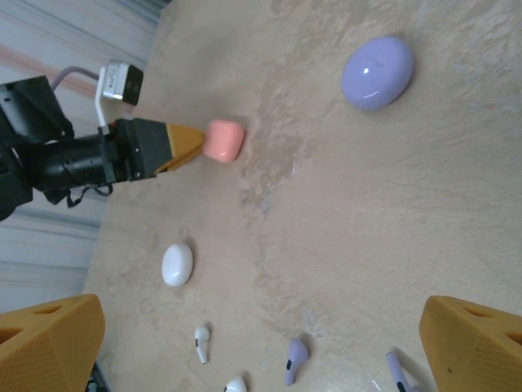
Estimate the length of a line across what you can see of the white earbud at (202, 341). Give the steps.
Actual size ≈ 3.4 cm
Endpoints: (202, 326), (202, 363)
Apparent size = 363 - 326 = 37 px
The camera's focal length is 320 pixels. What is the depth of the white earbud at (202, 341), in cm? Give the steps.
Depth = focal length × actual size / apparent size = 320 × 3.4 / 37 = 29.4 cm
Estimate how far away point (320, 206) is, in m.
0.245
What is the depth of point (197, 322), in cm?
33.3
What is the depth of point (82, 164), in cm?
32.1
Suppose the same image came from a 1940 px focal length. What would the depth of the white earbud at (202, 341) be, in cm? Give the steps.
Depth = focal length × actual size / apparent size = 1940 × 3.4 / 37 = 178.3 cm
